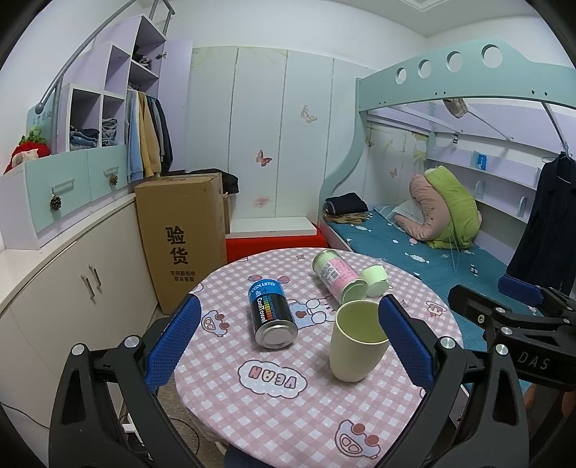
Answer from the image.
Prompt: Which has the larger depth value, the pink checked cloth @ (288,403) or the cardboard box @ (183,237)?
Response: cardboard box

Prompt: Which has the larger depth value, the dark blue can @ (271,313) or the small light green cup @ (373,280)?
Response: small light green cup

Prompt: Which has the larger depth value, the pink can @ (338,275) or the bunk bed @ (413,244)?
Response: bunk bed

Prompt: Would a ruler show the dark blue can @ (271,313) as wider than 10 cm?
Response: nope

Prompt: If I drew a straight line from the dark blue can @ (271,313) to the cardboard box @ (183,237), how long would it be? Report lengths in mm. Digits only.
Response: 936

